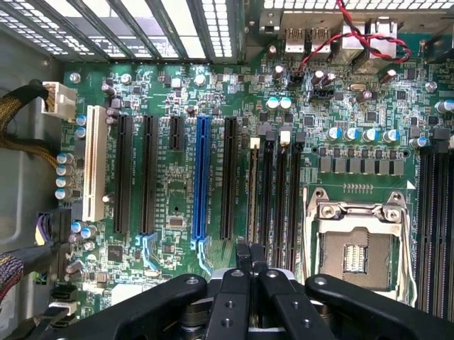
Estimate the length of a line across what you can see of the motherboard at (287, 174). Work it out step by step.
Physical size ≈ 28.3 cm
Edges: (58, 180), (443, 170)
Size in pixels = √((443 - 58)² + (180 - 170)²) = 385 px
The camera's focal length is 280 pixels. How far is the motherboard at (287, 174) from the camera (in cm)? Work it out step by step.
Depth = focal length × physical size / size in pixels = 280 × 28.3 / 385 = 20.6 cm
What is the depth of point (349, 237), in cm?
20.2
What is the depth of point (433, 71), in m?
0.202
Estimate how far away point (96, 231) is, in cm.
21.8
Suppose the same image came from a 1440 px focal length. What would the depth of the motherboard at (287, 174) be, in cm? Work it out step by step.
Depth = focal length × physical size / size in pixels = 1440 × 28.3 / 385 = 105.8 cm
